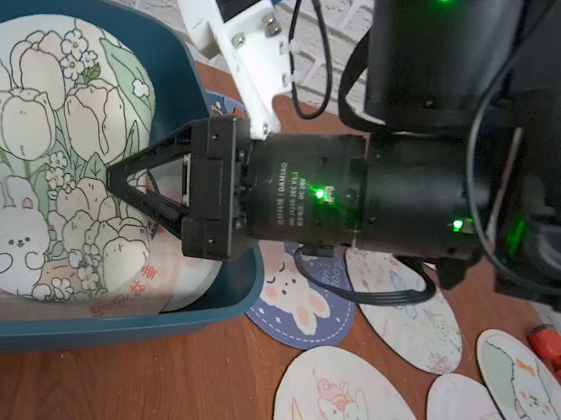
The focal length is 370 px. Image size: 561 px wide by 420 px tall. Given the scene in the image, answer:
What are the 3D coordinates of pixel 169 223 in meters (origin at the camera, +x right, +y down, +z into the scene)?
(-0.071, 0.008, 0.225)

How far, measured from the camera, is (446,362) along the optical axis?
469 mm

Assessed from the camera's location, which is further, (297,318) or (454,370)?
(454,370)

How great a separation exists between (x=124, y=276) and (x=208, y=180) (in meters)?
0.131

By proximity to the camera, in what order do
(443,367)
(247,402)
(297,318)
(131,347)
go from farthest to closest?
1. (443,367)
2. (297,318)
3. (247,402)
4. (131,347)

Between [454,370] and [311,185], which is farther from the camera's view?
[454,370]

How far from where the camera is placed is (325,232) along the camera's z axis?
213 mm

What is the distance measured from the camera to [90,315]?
0.255 metres

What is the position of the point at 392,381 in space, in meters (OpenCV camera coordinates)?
(0.109, 0.165, 0.401)

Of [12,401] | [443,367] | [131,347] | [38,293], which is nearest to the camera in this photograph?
[12,401]

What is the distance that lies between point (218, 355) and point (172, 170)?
5.98 inches

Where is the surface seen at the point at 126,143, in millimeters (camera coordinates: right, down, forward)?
(-122, -49, 279)

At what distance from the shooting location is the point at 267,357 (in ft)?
1.079

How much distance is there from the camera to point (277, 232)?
217 mm

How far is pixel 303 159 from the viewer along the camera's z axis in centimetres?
21.0

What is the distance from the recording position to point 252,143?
220mm

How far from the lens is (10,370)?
0.675 feet

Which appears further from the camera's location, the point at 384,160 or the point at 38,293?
the point at 38,293

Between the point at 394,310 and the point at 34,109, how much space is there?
0.422 metres

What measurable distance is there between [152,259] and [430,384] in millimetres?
330

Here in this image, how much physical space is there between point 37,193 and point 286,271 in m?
0.251

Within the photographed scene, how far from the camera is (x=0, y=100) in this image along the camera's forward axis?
0.232 m

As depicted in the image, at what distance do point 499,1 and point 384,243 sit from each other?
10.6 cm
